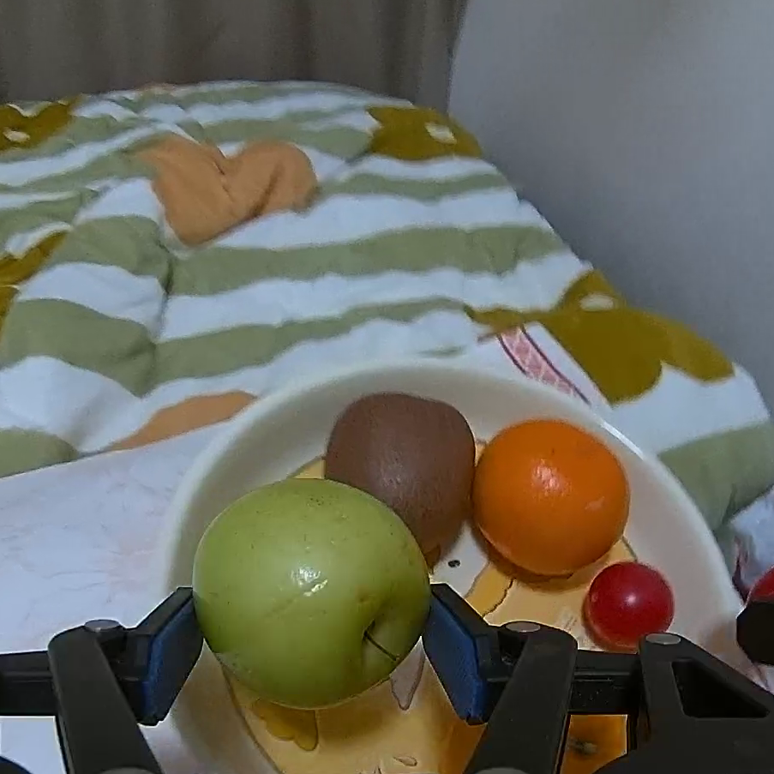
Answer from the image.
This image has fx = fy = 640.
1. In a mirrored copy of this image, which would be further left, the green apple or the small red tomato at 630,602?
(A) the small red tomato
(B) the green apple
A
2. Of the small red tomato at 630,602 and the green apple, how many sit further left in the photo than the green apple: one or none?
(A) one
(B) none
B
